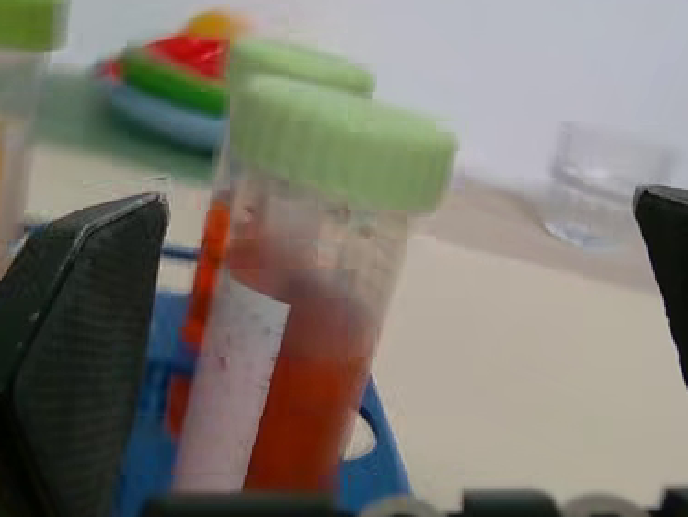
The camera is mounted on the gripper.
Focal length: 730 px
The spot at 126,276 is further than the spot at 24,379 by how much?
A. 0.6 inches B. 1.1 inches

B. 1.1 inches

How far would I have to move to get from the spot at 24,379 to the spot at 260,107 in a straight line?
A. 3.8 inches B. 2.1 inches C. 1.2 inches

B. 2.1 inches

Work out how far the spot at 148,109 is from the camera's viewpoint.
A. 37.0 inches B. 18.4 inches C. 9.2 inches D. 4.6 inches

B. 18.4 inches

